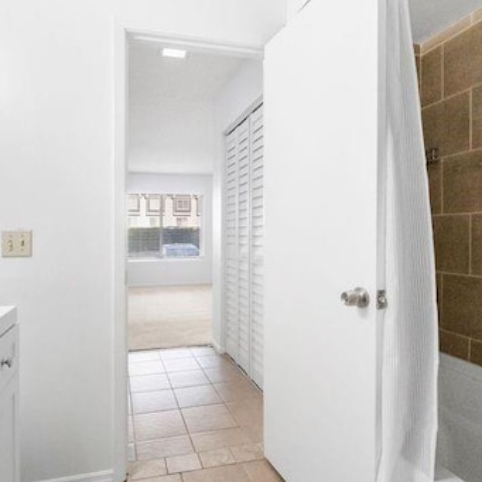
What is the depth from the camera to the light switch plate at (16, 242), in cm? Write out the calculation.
Opposite edges: (0, 244), (32, 243)
Actual size parallel to the image plane ≈ 13.5 cm
Size in pixels = √((32 − 0)² + (244 − 243)²) = 32 px
Focal length ≈ 360 px
Distance = focal length × actual size / size in pixels = 360 × 13.5 / 32 = 151.9 cm
